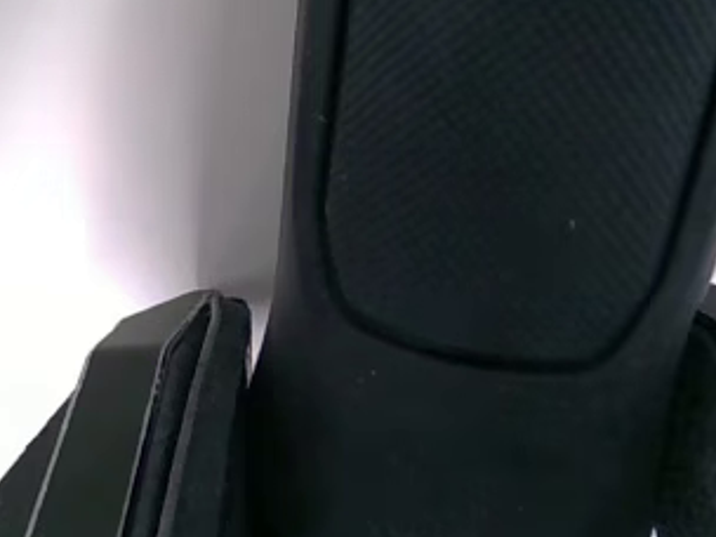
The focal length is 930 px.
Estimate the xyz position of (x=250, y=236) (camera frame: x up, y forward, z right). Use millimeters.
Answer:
(4, 104, -12)

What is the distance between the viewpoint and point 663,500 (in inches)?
3.42

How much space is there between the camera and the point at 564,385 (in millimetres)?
71

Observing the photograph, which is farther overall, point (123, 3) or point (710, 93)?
point (123, 3)

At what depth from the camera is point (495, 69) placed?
62 millimetres

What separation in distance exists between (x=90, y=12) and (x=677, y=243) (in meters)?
0.06

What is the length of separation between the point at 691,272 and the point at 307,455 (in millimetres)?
35

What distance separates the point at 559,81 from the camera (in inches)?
2.44

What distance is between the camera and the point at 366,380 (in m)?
0.07

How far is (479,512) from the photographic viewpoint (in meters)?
0.07

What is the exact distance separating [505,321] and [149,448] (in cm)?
2.8

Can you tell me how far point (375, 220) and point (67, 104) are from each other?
0.04 meters

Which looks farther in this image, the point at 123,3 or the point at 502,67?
the point at 123,3

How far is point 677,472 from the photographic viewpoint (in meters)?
0.08

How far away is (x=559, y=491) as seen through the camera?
7.5 centimetres

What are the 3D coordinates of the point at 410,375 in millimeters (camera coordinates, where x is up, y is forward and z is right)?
(-8, 71, 4)

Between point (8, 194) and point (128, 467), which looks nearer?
point (128, 467)

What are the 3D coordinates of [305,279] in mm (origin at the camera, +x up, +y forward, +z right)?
(-1, 74, -4)

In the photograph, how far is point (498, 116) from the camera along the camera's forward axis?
63 mm
